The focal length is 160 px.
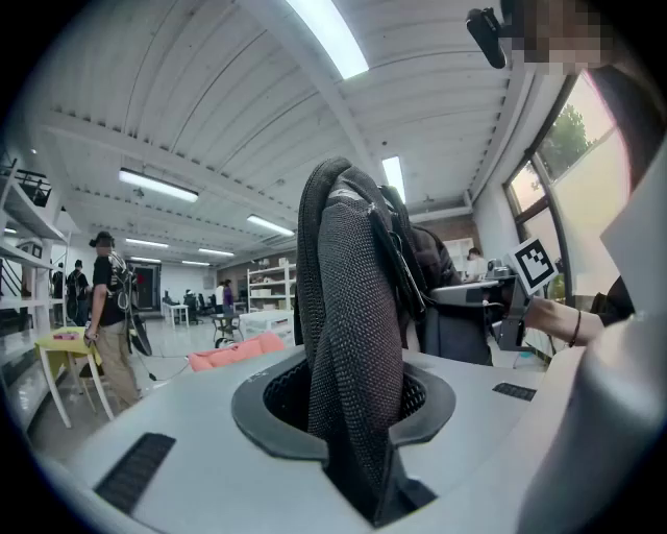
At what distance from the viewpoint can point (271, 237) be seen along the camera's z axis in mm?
4631

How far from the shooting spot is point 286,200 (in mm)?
2991

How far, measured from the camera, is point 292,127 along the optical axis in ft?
4.693

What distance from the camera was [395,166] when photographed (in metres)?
1.711

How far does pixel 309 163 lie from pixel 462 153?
237.3 centimetres

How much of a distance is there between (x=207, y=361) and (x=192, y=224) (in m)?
4.155

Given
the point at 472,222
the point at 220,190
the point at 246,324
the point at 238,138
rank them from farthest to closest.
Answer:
the point at 472,222 → the point at 246,324 → the point at 220,190 → the point at 238,138

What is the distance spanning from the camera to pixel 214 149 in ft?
4.740

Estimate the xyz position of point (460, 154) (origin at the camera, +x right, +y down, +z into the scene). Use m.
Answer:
(1.899, -1.739, 1.772)

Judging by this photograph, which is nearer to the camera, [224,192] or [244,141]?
[244,141]

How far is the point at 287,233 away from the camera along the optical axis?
3668 mm

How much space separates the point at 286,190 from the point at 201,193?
161.6cm

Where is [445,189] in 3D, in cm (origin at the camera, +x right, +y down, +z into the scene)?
(226.0, -162.7, 274.2)

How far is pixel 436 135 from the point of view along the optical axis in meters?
1.500

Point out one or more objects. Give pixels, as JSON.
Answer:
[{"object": "black mesh shoulder strap", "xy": [349, 304]}]

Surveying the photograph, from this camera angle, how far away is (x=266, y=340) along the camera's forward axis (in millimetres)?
1031

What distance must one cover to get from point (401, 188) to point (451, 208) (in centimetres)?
188.7

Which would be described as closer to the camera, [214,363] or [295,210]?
[214,363]
